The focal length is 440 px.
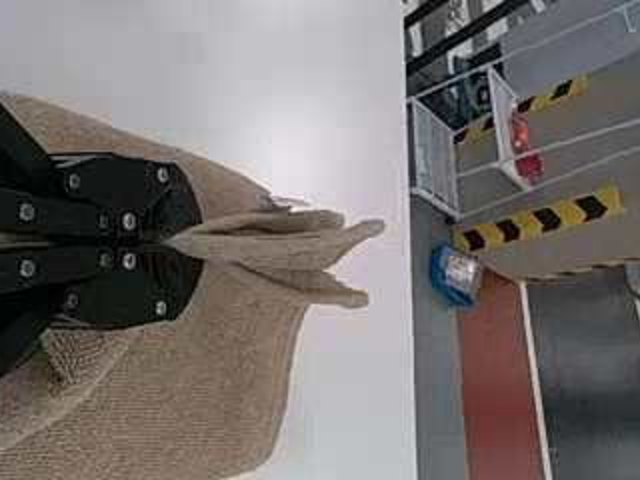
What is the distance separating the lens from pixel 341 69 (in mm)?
506

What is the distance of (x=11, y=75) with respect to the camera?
0.886 feet

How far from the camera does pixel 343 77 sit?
506mm

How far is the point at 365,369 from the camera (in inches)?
16.06

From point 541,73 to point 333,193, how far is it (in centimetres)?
217.0

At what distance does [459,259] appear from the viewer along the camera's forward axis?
6.685 ft

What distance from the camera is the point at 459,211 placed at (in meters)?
2.247

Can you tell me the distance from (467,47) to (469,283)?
1.756 meters

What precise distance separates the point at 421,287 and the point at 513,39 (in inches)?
60.21

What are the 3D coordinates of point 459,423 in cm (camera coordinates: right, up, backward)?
(63.7, -83.8, -194.3)

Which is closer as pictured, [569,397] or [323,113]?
[323,113]

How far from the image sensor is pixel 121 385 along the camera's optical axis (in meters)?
0.247

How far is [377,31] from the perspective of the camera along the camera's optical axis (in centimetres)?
59.0

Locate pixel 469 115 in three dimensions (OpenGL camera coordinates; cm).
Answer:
(85.7, 71.9, -243.2)

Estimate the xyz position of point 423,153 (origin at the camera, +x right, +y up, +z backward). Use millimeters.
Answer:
(516, 435, -2136)

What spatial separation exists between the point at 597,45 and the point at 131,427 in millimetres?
2424

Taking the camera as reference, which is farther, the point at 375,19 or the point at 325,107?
the point at 375,19

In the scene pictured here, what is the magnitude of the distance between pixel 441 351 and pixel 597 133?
3.674 ft

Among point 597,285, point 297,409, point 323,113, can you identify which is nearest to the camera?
point 297,409

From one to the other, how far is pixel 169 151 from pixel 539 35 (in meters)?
2.541

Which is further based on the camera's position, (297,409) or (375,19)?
(375,19)

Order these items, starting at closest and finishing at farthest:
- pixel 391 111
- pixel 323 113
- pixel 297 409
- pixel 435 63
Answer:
pixel 297 409 → pixel 323 113 → pixel 391 111 → pixel 435 63

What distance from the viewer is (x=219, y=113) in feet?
1.211
